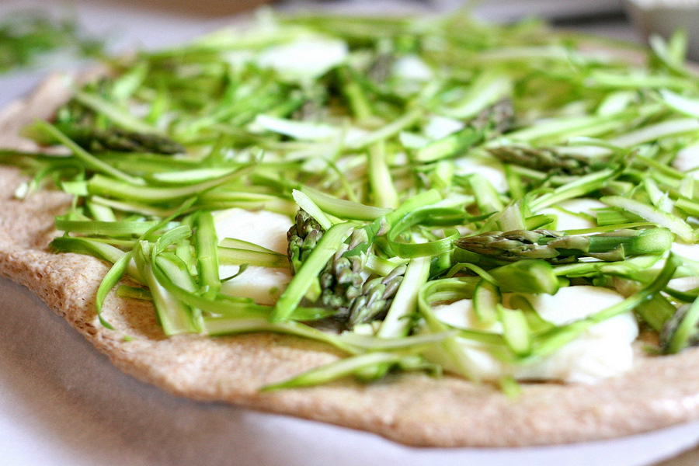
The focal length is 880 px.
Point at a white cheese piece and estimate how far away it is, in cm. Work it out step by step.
Location: (565, 360)
Edges: (429, 354), (637, 335)
Apparent size = √((637 − 429)² + (354 − 335)²) = 209 px
True size ≈ 5.5 cm
Distance = focal length × true size / apparent size = 880 × 5.5 / 209 = 23.2 cm
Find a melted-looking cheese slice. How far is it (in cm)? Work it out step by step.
Location: (262, 237)
Edges: (250, 211), (261, 304)
Apparent size = √((261 − 250)² + (304 − 211)²) = 94 px
True size ≈ 3.0 cm
Distance = focal length × true size / apparent size = 880 × 3.0 / 94 = 28.1 cm
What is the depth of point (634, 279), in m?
0.25
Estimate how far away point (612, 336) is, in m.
0.23
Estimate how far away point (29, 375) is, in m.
0.27
